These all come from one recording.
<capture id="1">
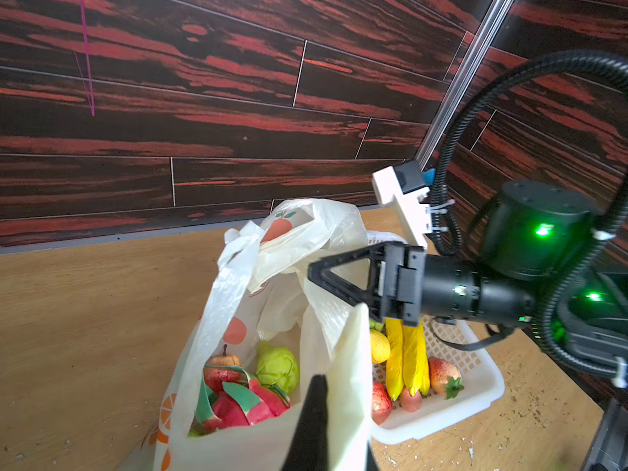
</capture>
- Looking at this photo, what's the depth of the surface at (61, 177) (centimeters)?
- 45.3 cm.
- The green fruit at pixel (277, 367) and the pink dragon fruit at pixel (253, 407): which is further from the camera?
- The green fruit.
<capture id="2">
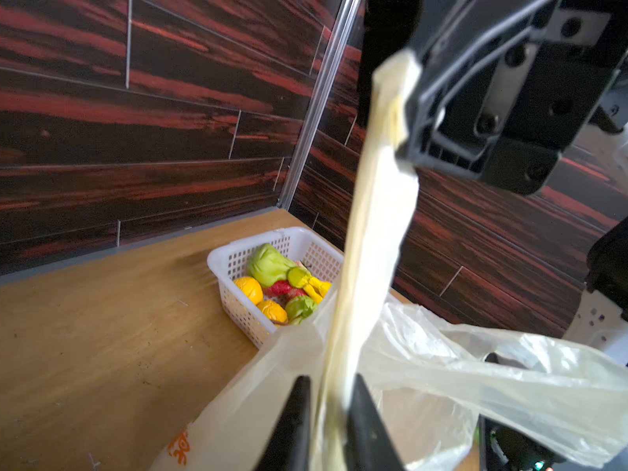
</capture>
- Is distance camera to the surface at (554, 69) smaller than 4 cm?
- No.
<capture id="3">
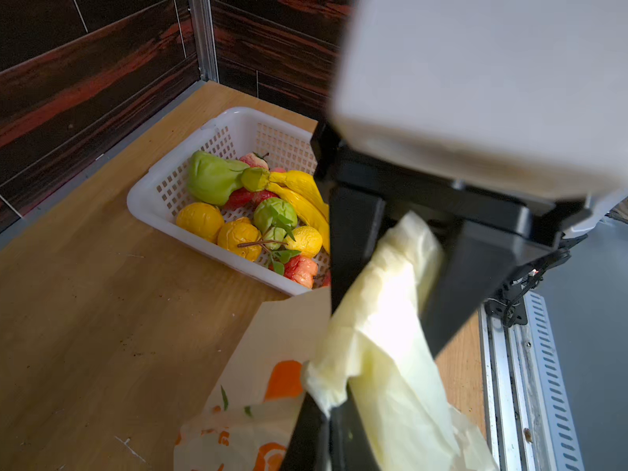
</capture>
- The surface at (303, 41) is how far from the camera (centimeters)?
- 60.0 cm.
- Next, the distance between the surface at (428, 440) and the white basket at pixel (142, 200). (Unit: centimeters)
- 36.8 cm.
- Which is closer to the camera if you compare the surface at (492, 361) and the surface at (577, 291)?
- The surface at (492, 361).
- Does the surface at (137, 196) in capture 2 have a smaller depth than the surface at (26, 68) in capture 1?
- No.
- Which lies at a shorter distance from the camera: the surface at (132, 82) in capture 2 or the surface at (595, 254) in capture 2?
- The surface at (595, 254) in capture 2.
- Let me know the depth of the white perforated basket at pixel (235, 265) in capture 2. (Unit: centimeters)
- 48.3 cm.
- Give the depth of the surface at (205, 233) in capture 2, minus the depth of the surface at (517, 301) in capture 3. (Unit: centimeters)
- 20.6 cm.
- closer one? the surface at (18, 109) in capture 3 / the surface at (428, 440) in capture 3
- The surface at (428, 440) in capture 3.
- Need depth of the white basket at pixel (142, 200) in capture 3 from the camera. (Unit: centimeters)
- 33.6 cm.
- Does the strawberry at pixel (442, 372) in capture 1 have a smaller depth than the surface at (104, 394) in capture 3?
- No.
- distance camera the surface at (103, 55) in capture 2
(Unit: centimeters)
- 36.9 cm.
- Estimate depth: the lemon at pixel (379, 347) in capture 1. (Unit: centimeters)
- 44.6 cm.
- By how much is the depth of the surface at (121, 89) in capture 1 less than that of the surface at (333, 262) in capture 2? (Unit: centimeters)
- 16.6 cm.
